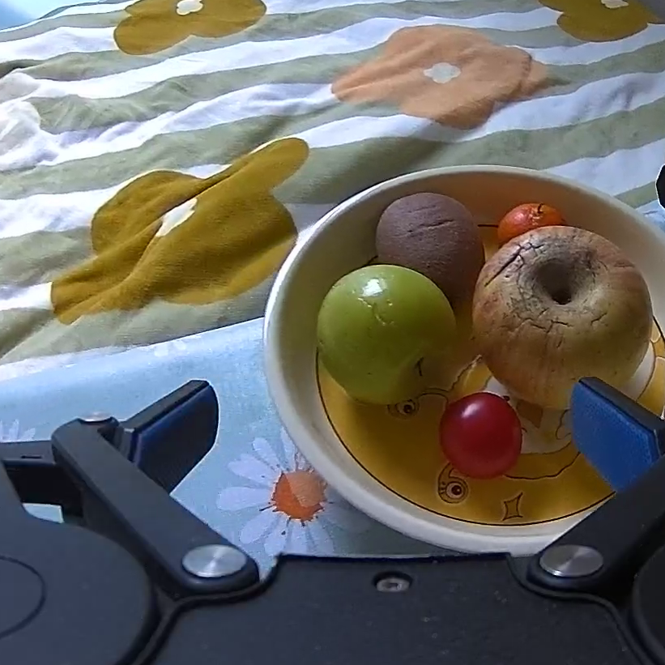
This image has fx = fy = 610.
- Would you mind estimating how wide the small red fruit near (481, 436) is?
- approx. 3.1 cm
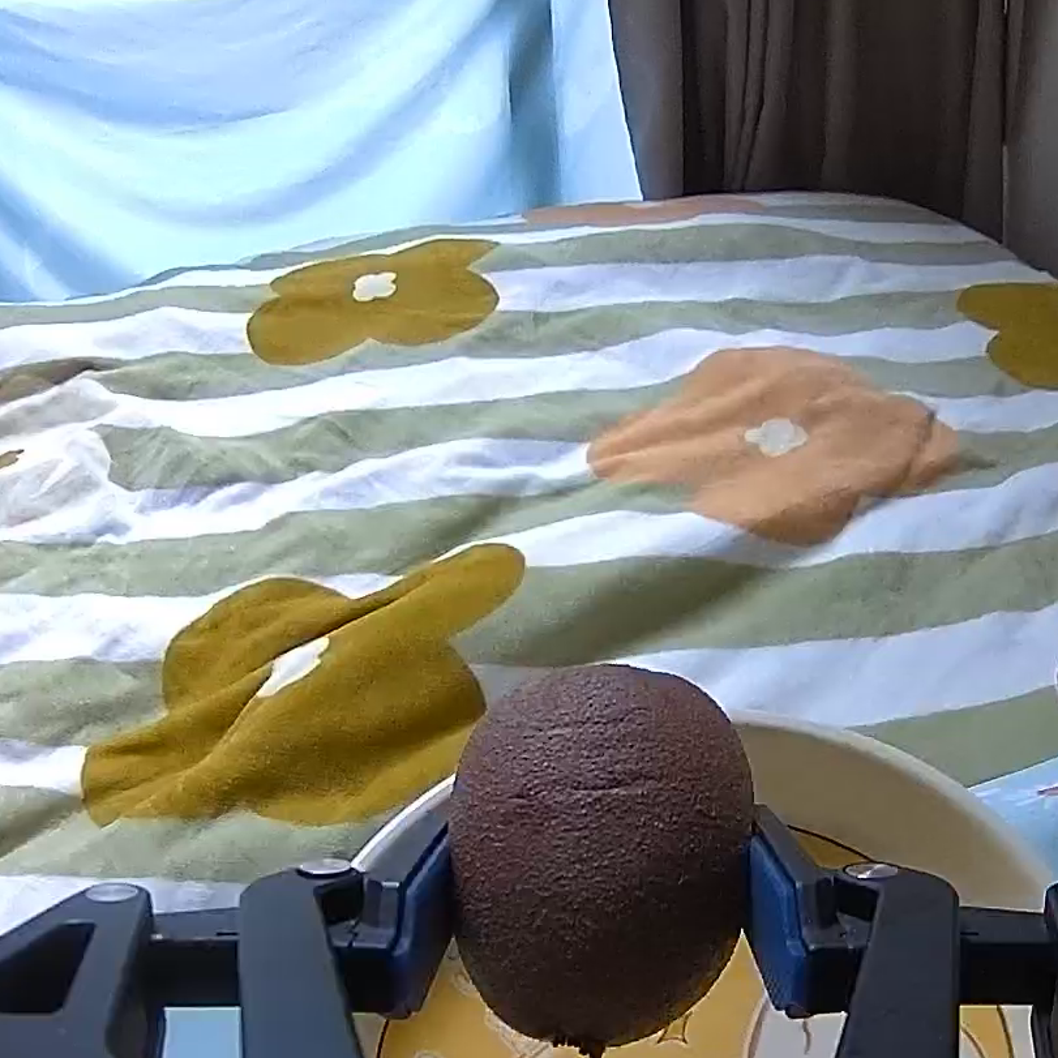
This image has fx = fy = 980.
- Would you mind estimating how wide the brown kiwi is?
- approx. 3.9 cm
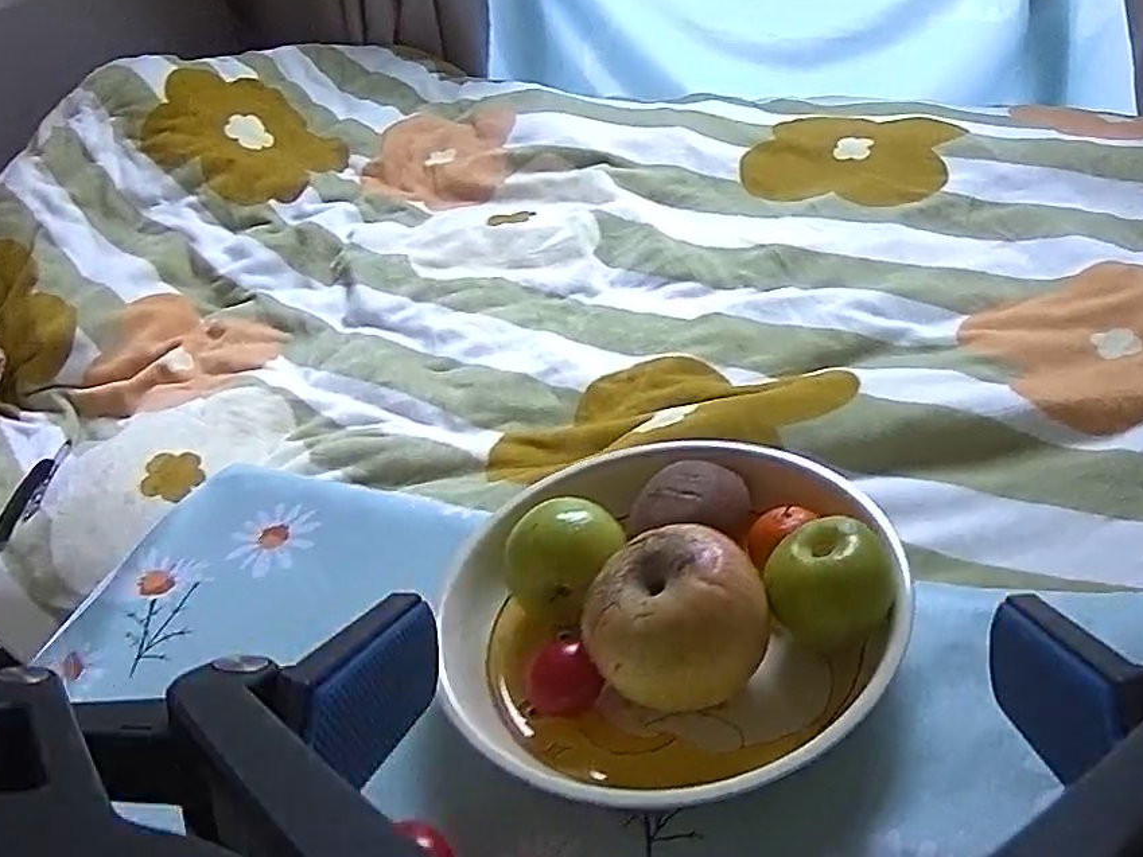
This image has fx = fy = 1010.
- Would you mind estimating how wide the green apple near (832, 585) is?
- approx. 4.9 cm
